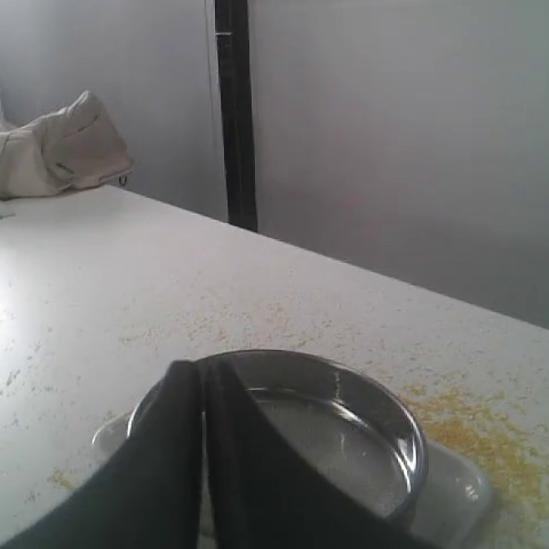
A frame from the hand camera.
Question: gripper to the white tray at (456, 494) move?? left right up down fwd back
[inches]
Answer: 6.9 in right, 8.3 in down, 7.6 in forward

